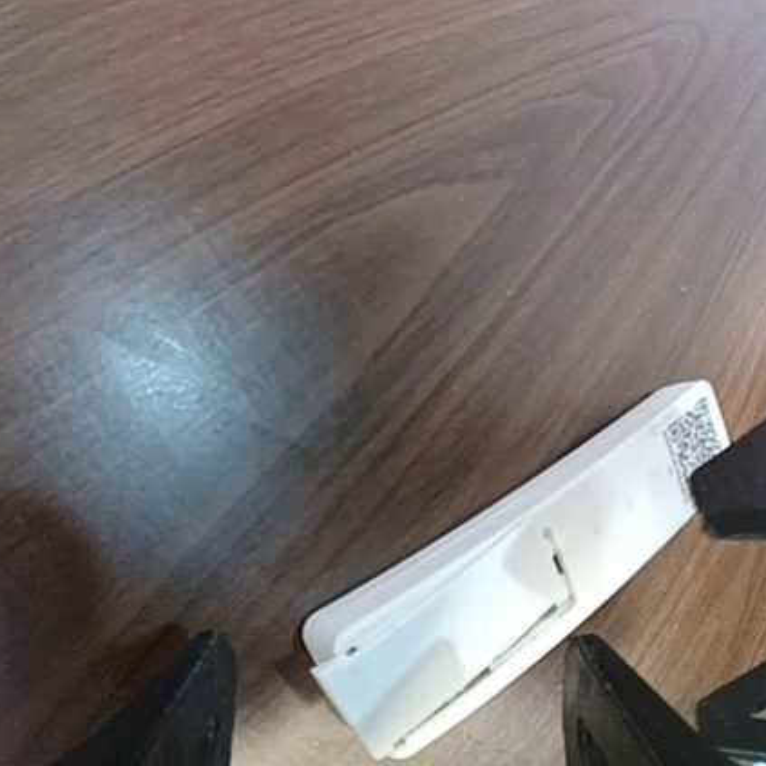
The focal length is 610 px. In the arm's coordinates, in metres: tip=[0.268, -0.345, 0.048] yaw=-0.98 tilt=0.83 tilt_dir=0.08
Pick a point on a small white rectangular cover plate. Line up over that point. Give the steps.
Small white rectangular cover plate: at (435, 634)
Where the gripper would land: (348, 643)
Offset right in the image ≈ 0.019 m
Offset up in the image ≈ 0.000 m
Image right, in the arm's axes = (cos(yaw), sin(yaw)) = (cos(-0.98), sin(-0.98)) = (0.557, -0.830)
Image up, in the arm's axes = (-sin(yaw), cos(yaw)) = (0.830, 0.557)
Move = offset right · image right + offset up · image up = 0.019 · (0.557, -0.830) + 0.000 · (0.830, 0.557) = (0.011, -0.016) m
Target = tip + move = (0.268, -0.345) + (0.011, -0.016) = (0.279, -0.361) m
Length of the move = √(0.011² + (-0.016)²) = 0.019 m
Lined up before moving (within 0.02 m)? 0.019 < 0.02, so yes
